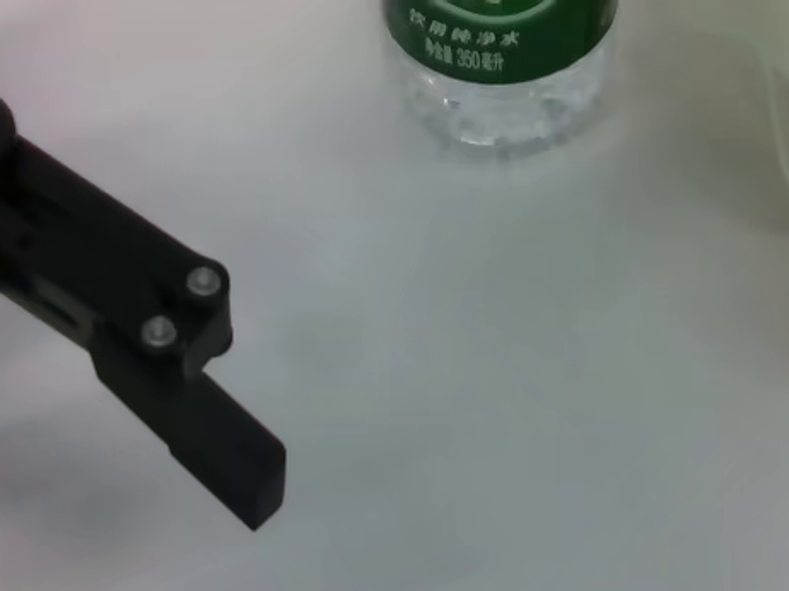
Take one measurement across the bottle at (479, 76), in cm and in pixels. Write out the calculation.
True span ≈ 5.3 cm
Endpoints: (400, 76), (607, 76)
Apparent span = 607 − 400 = 207 px
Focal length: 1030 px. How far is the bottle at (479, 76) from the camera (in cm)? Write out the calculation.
Distance from the camera = focal length × true span / apparent span = 1030 × 5.3 / 207 = 26.4 cm
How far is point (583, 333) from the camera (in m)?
0.251
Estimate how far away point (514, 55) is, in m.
0.238
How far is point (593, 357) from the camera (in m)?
0.248
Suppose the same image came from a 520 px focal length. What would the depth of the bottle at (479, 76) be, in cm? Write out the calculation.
Distance from the camera = focal length × true span / apparent span = 520 × 5.3 / 207 = 13.3 cm
